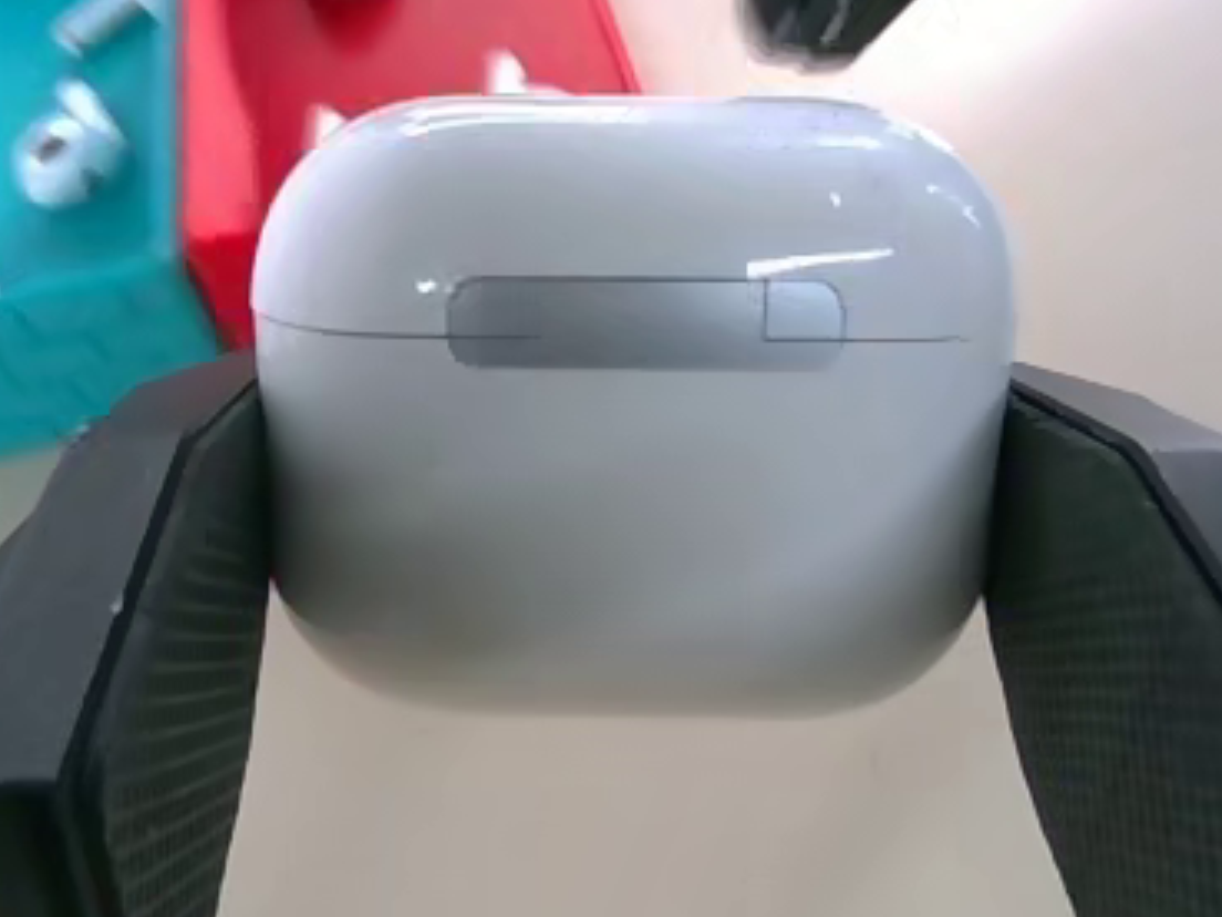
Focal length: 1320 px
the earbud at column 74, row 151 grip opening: 1.0 in
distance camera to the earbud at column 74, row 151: 11.6 in
